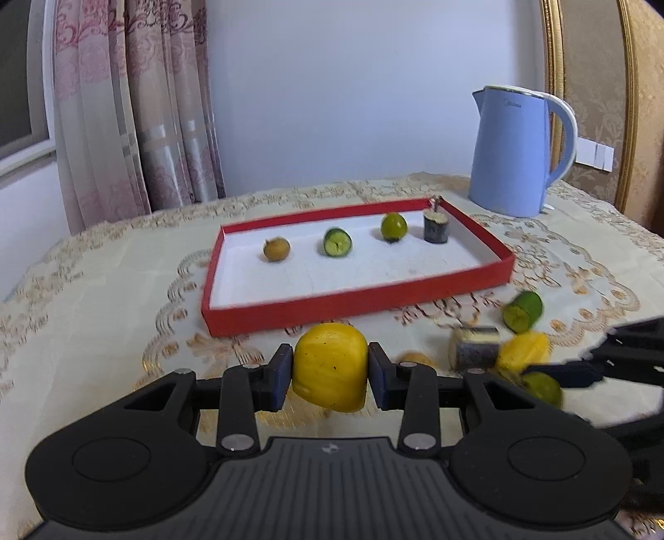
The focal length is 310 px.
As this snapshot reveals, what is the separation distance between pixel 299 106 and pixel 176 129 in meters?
0.48

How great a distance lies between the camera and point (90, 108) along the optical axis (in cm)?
53.6

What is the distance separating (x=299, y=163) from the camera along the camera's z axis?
3.953 feet

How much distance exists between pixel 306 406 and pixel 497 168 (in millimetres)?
488

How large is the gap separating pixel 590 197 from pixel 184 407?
0.95 metres

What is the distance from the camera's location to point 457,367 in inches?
8.30

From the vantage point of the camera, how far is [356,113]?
106.4cm

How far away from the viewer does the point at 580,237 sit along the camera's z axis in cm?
40.1

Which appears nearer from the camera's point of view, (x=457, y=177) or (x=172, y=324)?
(x=172, y=324)

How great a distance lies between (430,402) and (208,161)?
1.14 meters

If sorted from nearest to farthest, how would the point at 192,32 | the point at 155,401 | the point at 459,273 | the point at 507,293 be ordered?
1. the point at 155,401
2. the point at 459,273
3. the point at 507,293
4. the point at 192,32

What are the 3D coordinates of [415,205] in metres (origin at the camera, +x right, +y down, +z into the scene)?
(0.127, -0.104, 0.440)

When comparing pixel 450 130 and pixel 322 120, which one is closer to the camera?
pixel 450 130

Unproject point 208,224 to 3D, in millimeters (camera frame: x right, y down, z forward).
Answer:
(-200, -86, 485)

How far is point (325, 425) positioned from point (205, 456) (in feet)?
0.50

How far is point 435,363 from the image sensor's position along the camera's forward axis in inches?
9.01

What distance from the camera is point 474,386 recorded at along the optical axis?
81 mm

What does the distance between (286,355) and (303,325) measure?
0.475 ft

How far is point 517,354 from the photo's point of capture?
0.653ft

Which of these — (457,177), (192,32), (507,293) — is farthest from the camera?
(192,32)

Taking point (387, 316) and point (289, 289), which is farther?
point (289, 289)

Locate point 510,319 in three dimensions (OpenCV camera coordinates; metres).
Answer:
(0.166, 0.040, 0.248)

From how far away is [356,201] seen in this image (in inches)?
21.01
